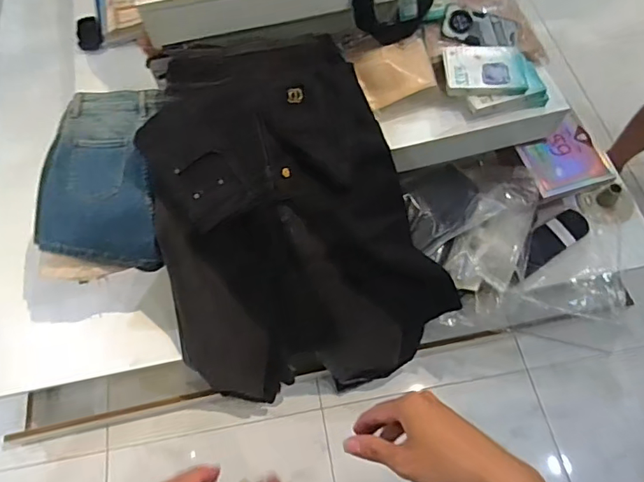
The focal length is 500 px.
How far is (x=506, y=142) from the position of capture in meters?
1.206

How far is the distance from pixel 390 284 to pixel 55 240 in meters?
0.715

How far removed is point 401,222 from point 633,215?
0.666m

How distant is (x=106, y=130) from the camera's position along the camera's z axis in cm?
103.5

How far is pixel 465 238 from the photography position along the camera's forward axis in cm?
119.8

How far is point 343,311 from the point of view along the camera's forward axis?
1168 mm

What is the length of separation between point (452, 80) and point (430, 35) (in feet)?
0.505

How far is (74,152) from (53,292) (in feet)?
1.334

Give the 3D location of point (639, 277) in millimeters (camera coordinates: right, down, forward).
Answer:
(923, 105, 1473)

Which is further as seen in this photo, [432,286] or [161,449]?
[161,449]

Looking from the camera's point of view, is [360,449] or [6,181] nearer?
[360,449]

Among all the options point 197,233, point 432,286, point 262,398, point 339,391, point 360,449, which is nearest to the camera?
point 360,449

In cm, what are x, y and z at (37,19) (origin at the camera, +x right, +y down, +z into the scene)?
(-105.4, -82.1, 180.8)

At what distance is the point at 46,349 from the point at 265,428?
605mm

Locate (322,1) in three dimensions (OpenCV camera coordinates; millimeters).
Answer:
(1, -475, 973)

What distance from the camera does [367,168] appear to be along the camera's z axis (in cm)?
104.8

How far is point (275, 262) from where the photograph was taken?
1007mm

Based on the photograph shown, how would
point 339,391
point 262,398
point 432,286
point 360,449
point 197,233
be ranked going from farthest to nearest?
point 339,391
point 262,398
point 432,286
point 197,233
point 360,449

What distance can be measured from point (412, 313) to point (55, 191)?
81.9 cm

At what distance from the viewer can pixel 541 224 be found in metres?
1.282

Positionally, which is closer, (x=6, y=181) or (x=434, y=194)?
(x=434, y=194)

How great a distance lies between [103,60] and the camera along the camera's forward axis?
3.961 ft

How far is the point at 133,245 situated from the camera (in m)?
1.020
